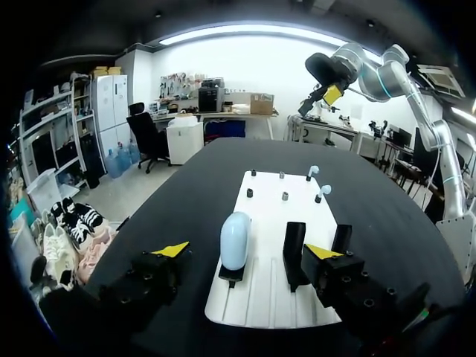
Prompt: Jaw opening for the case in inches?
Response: ~0.9 inches.

